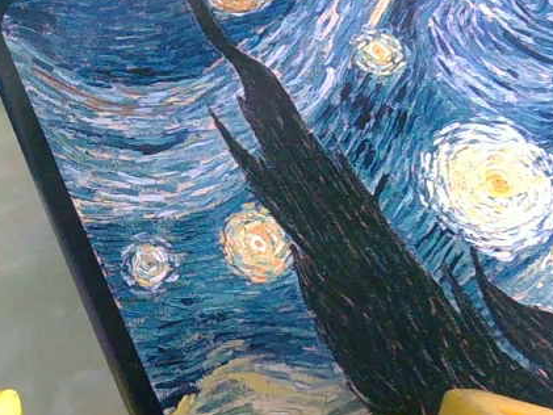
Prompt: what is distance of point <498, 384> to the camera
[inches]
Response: ~4 inches.

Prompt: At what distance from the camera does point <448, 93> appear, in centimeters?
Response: ~12 centimeters.

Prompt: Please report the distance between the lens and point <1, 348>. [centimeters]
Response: ~16 centimeters.

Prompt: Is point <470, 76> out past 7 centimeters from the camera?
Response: Yep.

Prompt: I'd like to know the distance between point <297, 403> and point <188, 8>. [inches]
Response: ~3 inches.

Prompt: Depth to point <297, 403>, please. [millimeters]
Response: ~91 millimeters.

